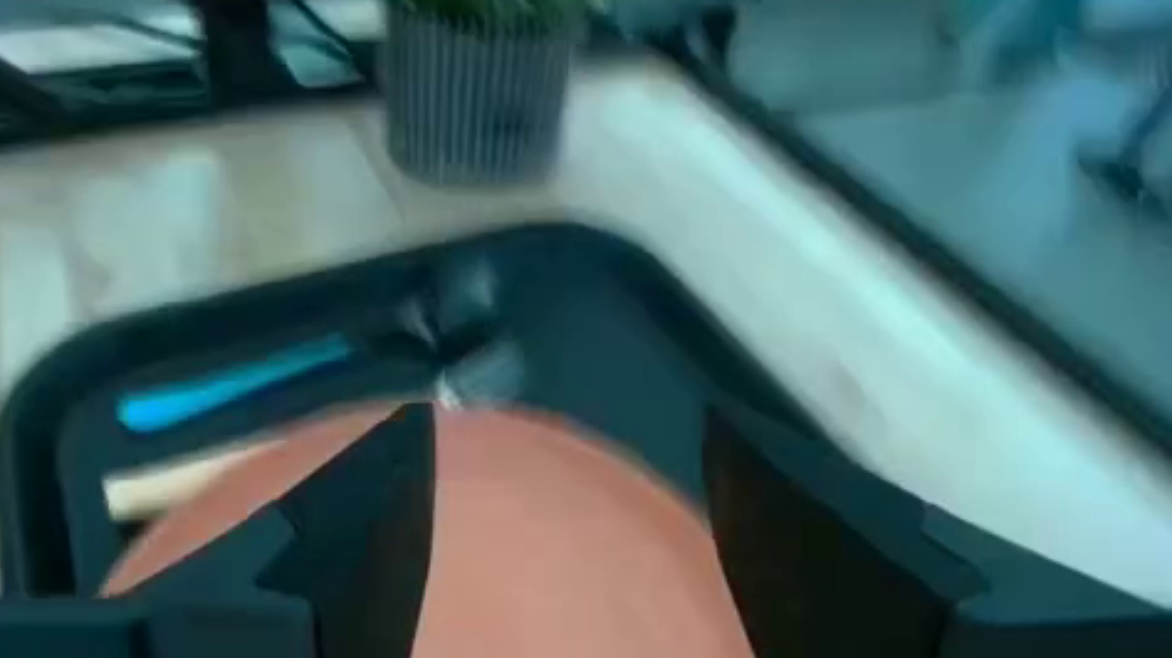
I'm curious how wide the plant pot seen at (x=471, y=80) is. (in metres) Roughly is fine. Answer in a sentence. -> The width of the plant pot seen at (x=471, y=80) is 0.11 m.
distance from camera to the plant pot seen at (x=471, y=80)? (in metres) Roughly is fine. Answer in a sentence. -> Seen from the camera, the plant pot seen at (x=471, y=80) lies at a depth of 0.47 m.
